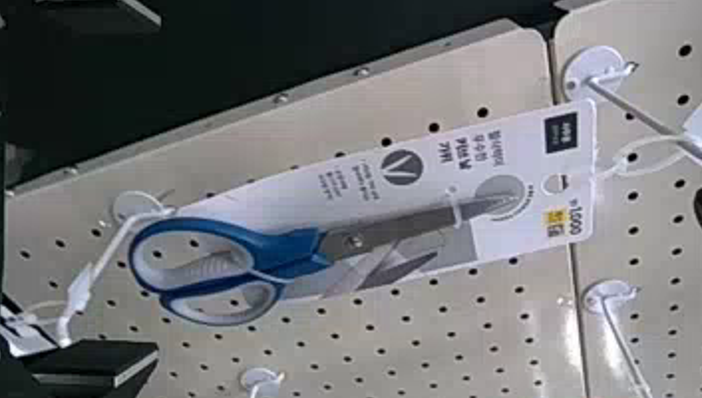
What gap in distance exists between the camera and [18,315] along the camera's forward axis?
1.100ft

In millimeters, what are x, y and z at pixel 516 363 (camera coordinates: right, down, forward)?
(139, 139, 360)

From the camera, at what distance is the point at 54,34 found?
0.838ft

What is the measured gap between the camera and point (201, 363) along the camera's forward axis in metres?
0.362

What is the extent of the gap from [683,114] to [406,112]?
165mm

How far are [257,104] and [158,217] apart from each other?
0.100 metres

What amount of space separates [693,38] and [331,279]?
0.763 ft

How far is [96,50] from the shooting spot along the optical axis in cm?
25.9

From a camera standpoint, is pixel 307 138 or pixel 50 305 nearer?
pixel 307 138

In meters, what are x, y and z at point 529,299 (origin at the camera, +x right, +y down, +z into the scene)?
(0.136, 0.076, 0.323)

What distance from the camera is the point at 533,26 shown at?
224 millimetres

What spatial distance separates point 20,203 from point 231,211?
19.0cm

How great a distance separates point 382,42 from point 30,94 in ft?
0.731

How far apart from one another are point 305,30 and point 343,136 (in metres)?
0.065

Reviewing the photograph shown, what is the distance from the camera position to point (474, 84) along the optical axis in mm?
236

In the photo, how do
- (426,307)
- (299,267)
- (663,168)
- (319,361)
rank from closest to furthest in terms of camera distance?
1. (299,267)
2. (663,168)
3. (426,307)
4. (319,361)

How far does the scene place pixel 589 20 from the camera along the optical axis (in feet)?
0.722

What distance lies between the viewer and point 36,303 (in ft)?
1.081

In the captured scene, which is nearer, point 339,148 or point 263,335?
point 339,148

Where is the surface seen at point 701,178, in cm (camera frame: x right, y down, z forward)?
(22.7, -1.3, 26.8)

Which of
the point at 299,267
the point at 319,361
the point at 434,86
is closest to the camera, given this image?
the point at 299,267

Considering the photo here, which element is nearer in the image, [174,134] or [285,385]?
[174,134]

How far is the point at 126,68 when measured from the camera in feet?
0.862
